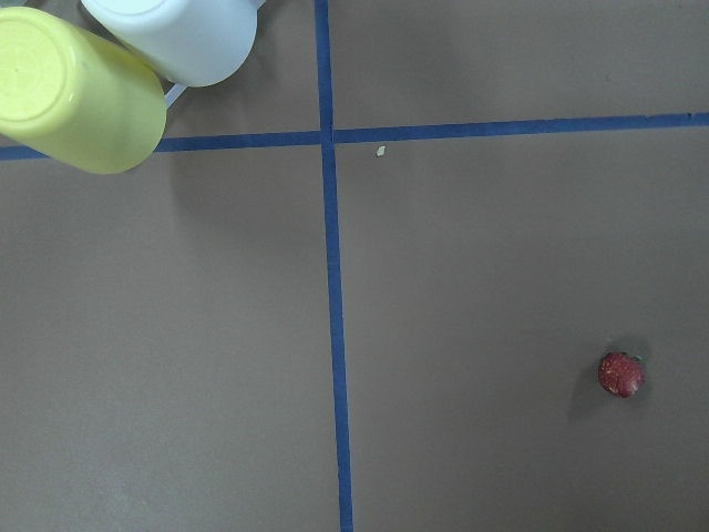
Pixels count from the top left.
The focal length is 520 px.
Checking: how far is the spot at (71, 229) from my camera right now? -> Around 15 inches.
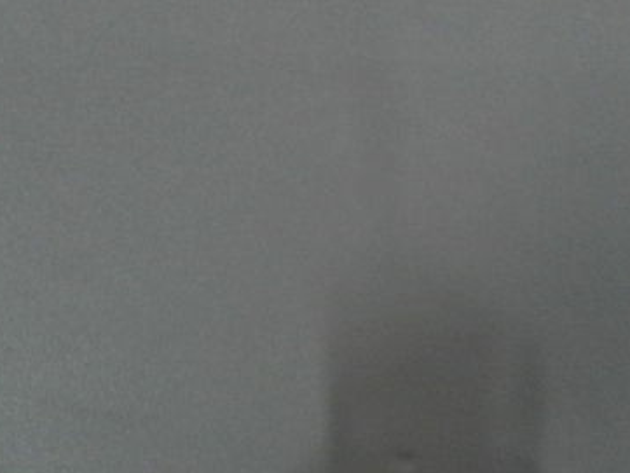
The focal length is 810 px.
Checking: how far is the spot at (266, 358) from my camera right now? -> Around 6 inches.
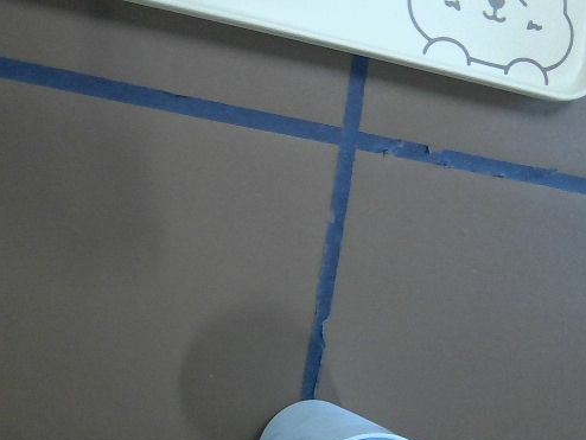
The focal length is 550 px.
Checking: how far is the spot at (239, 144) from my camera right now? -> Around 11 inches.
